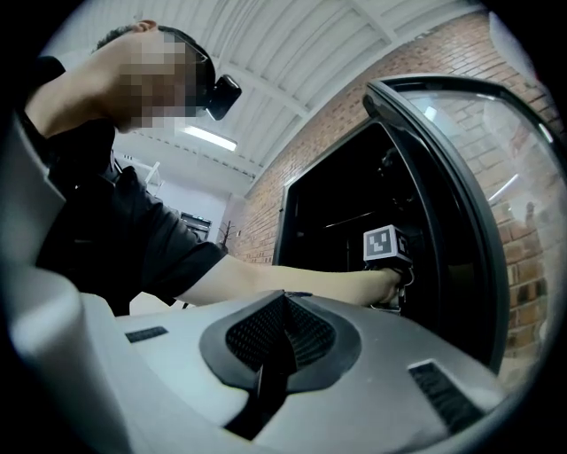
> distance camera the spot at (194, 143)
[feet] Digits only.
6.7
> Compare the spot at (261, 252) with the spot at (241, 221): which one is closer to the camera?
spot at (261, 252)
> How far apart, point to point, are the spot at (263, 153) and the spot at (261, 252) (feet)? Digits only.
6.2
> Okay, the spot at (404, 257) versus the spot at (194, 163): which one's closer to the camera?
spot at (404, 257)
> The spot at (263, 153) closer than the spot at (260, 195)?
No
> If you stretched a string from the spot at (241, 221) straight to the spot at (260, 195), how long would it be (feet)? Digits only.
2.8
